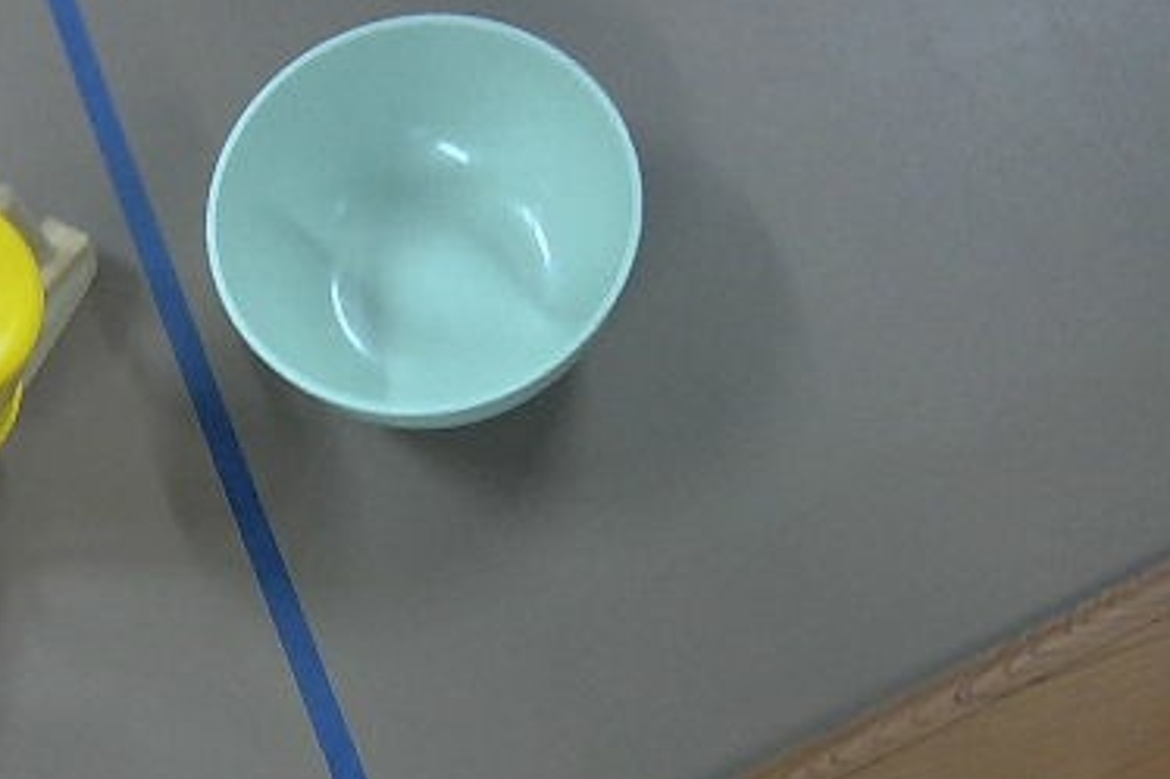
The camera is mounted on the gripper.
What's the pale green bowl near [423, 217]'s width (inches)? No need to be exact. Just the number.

5

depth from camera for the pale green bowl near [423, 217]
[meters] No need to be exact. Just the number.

0.50

